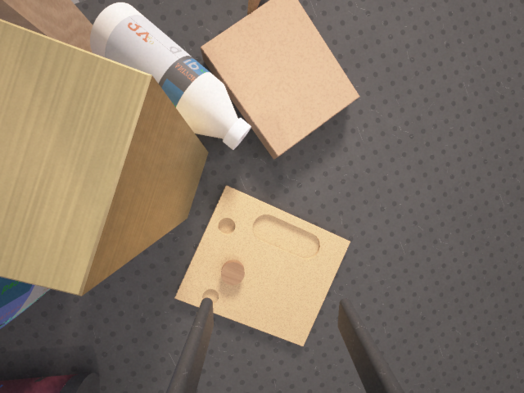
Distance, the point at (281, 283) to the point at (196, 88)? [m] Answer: 0.222 m
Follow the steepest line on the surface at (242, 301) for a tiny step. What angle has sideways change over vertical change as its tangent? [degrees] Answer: 90°
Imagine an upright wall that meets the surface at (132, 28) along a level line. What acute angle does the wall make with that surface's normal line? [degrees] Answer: 16°
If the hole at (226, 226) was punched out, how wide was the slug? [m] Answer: 0.019 m
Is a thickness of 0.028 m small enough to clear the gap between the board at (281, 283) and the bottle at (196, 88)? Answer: yes
